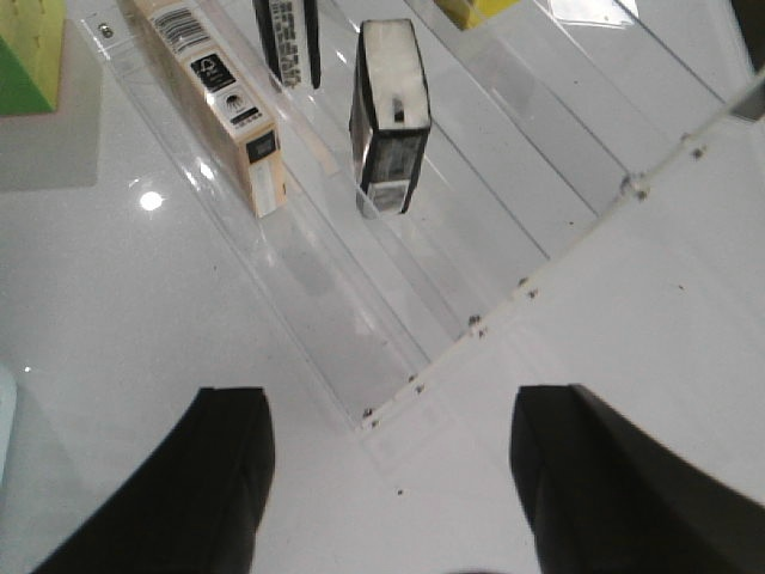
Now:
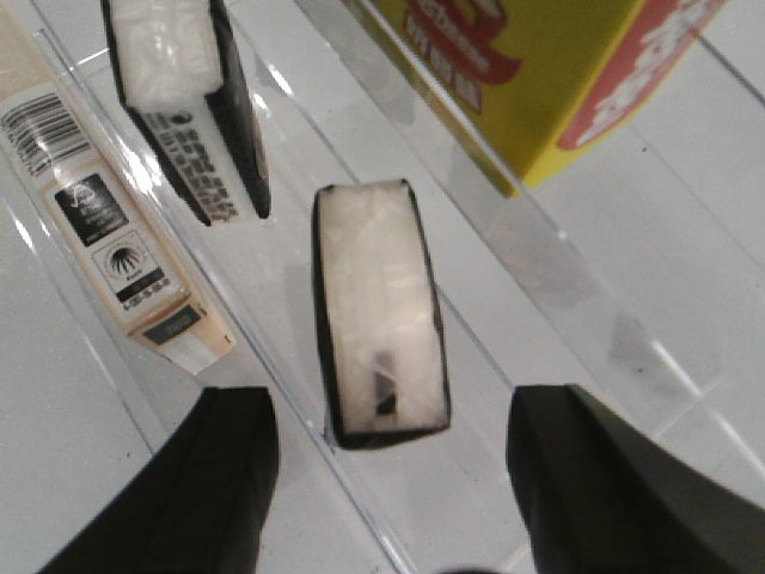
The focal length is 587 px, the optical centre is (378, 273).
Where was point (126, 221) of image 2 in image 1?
[234, 80]
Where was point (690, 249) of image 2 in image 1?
[609, 148]
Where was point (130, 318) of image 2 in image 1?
[239, 134]
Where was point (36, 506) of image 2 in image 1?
[153, 298]
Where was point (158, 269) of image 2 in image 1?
[254, 108]
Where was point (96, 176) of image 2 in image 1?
[215, 55]
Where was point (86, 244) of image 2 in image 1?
[211, 92]
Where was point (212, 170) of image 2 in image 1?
[293, 37]
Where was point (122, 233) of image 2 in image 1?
[232, 87]
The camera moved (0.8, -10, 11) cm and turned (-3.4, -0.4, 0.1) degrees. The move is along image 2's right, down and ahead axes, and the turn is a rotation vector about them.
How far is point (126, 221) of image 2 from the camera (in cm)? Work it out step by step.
In image 1: (234, 80)
Lens distortion: small
Corrected for the turn = (234, 80) rotated by (3.4, 0.4, -0.1) degrees = (235, 41)
Disparity in y = 41 - 221 = -180 px
Pixels from centre = 41 - 273 = -232 px
Depth = (focal length * move down - pixels from centre * move ahead) / disparity = (587 * (-10) - (-232) * 11) / (-180) = (-5870 - (-2552)) / (-180) = -3318 / (-180) = 18.4 cm
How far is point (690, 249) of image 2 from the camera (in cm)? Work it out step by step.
In image 1: (609, 148)
Lens distortion: small
Corrected for the turn = (609, 148) rotated by (3.4, 0.4, -0.1) degrees = (617, 110)
Disparity in y = 110 - 249 = -139 px
Pixels from centre = 110 - 273 = -163 px
Depth = (focal length * move down - pixels from centre * move ahead) / disparity = (587 * (-10) - (-163) * 11) / (-139) = (-5870 - (-1793)) / (-139) = -4077 / (-139) = 29.3 cm
